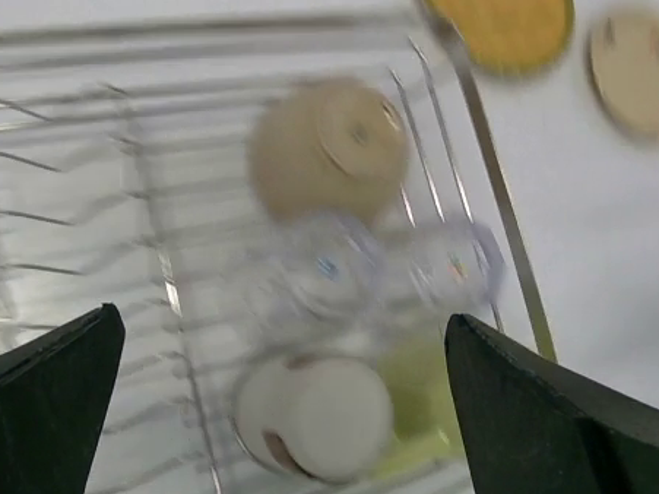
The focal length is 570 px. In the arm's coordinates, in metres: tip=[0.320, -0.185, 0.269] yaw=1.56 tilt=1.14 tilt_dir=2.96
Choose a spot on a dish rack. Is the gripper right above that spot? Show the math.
Dish rack: at (35, 177)
Going straight down, the gripper lands at: (159, 361)
Error right in the picture: about -0.089 m
Error up in the picture: about 0.117 m
Picture right, in the arm's axes = (cos(yaw), sin(yaw)) = (cos(1.56), sin(1.56)) = (0.011, 1.000)
Picture up, in the arm's axes = (-sin(yaw), cos(yaw)) = (-1.000, 0.011)
Move = error right * picture right + error up * picture up = -0.089 * (0.011, 1.000) + 0.117 * (-1.000, 0.011) = (-0.118, -0.088) m
New position = tip + move = (0.320, -0.185) + (-0.118, -0.088) = (0.202, -0.273) m
Length of the move = sqrt((-0.118)^2 + (-0.088)^2) = 0.147 m
Lined up (within 0.02 m)? 0.147 >= 0.02, so no
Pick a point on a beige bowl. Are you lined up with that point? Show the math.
Beige bowl: at (328, 148)
Going straight down, the gripper lands at: (159, 361)
Error right in the picture: about 0.083 m
Error up in the picture: about 0.130 m
Picture right, in the arm's axes = (cos(yaw), sin(yaw)) = (cos(1.56), sin(1.56)) = (0.011, 1.000)
Picture up, in the arm's axes = (-sin(yaw), cos(yaw)) = (-1.000, 0.011)
Move = error right * picture right + error up * picture up = 0.083 * (0.011, 1.000) + 0.130 * (-1.000, 0.011) = (-0.129, 0.084) m
New position = tip + move = (0.320, -0.185) + (-0.129, 0.084) = (0.191, -0.101) m
Length of the move = sqrt((-0.129)^2 + 0.084^2) = 0.154 m
Lined up (within 0.02 m)? 0.154 >= 0.02, so no
